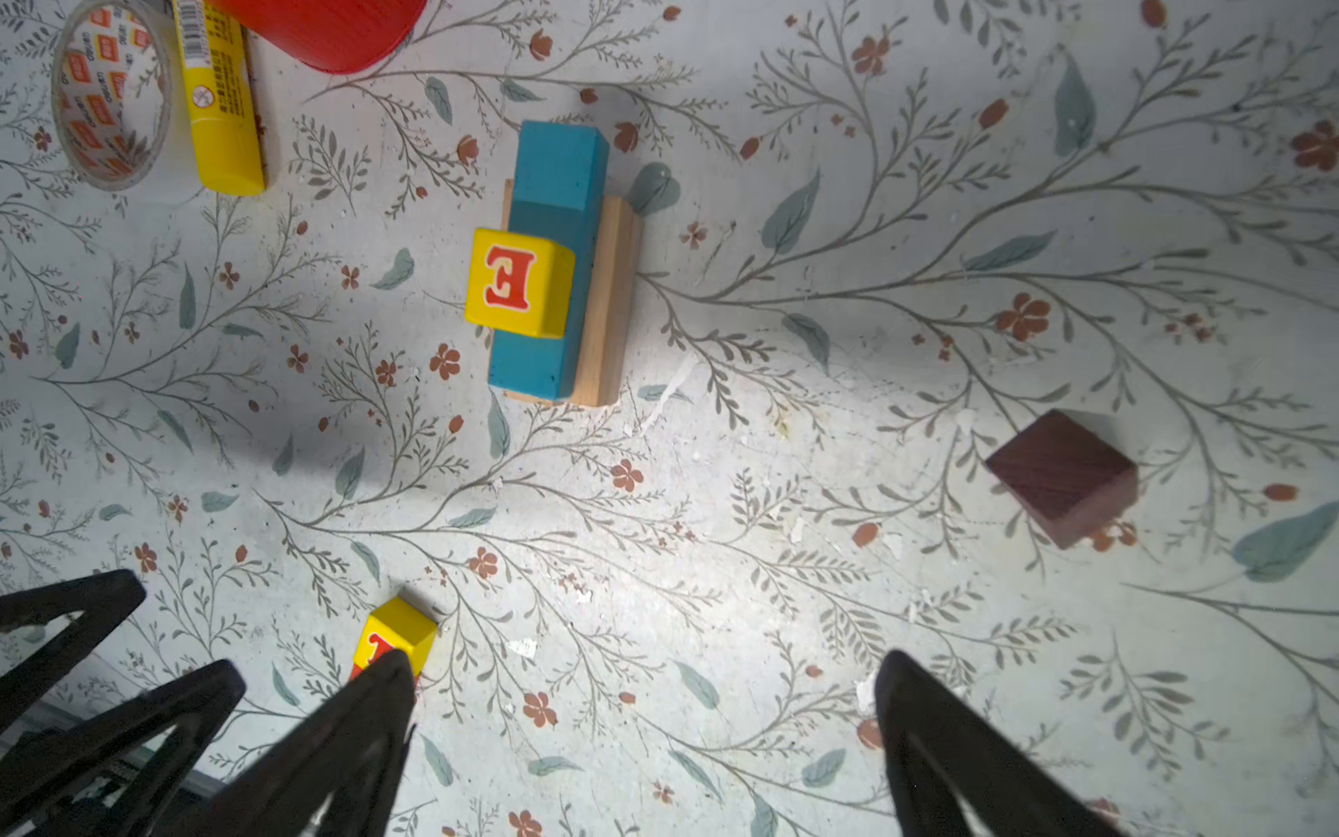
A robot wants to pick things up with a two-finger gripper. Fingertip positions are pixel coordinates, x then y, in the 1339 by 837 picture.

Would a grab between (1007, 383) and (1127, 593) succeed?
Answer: No

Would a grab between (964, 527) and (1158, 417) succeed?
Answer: Yes

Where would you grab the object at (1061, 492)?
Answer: [[997, 530], [1137, 437]]

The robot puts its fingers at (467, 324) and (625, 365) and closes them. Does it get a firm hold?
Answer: Yes

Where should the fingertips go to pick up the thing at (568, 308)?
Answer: [[466, 264], [652, 272]]

